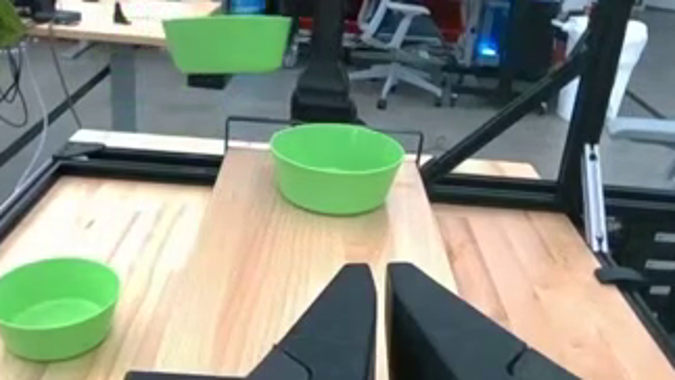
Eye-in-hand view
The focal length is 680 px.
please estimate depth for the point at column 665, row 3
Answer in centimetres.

456.4

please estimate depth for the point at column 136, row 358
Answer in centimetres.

61.0

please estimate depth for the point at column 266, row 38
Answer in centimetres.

61.5

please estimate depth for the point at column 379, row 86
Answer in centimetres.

367.4

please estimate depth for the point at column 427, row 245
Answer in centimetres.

54.5

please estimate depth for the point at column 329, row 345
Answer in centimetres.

7.6

